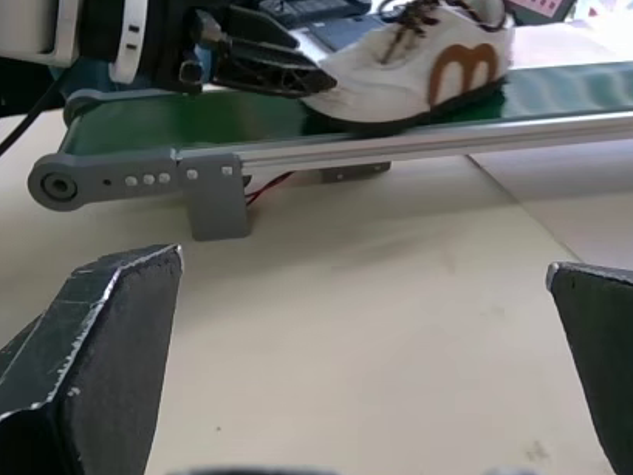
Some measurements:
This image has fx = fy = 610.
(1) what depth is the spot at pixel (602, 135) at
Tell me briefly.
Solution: 16.6 inches or so.
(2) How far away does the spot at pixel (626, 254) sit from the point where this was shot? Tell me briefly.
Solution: Maybe 14.7 inches.
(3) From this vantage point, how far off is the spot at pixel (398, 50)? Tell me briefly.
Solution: About 15.5 inches.
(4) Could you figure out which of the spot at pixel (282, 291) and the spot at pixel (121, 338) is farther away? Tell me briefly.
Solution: The spot at pixel (282, 291).
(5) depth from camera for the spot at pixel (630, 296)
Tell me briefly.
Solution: Somewhere near 3.2 inches.
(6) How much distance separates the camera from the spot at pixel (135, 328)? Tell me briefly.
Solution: Approximately 3.1 inches.
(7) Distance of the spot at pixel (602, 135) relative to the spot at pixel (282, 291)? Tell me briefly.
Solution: Around 9.9 inches.
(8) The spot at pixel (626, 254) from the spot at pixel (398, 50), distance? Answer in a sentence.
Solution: It comes to 7.6 inches.
